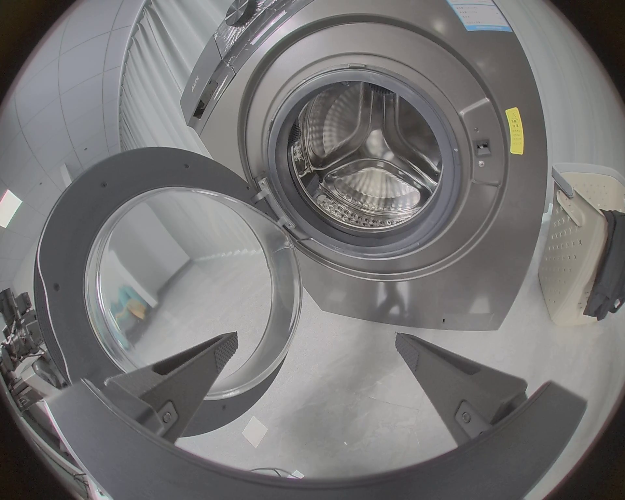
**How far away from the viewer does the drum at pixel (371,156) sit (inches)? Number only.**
18.2

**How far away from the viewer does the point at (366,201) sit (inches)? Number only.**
20.2

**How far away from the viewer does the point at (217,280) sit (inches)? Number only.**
62.5

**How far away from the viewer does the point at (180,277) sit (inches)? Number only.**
110.6

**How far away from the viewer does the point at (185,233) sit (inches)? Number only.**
92.3

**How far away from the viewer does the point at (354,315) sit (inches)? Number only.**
21.5

